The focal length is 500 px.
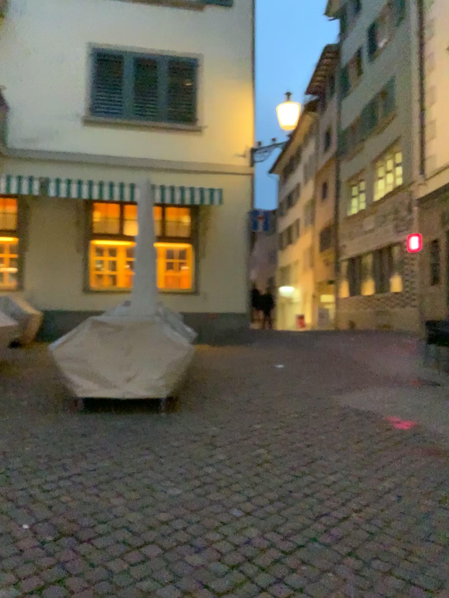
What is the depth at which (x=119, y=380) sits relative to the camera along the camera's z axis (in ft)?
15.9

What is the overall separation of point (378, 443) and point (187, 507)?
2106mm

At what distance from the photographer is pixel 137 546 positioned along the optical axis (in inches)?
99.6

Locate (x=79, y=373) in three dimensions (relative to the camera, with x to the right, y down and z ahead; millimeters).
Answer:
(-1369, 774, 4770)

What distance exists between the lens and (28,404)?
4.74 m

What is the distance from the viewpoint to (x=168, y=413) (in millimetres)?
4867

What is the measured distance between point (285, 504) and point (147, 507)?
84cm

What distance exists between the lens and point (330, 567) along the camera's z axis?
95.8 inches

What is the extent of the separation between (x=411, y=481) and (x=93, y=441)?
7.90 ft

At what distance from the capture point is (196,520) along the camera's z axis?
283cm

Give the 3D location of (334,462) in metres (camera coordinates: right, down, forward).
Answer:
(0.85, 1.30, 3.84)

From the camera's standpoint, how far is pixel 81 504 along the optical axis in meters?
2.92

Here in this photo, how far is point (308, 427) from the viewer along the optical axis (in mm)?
4684

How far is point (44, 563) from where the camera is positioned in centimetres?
235

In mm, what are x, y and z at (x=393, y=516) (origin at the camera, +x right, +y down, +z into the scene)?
(1014, 1341, 3004)
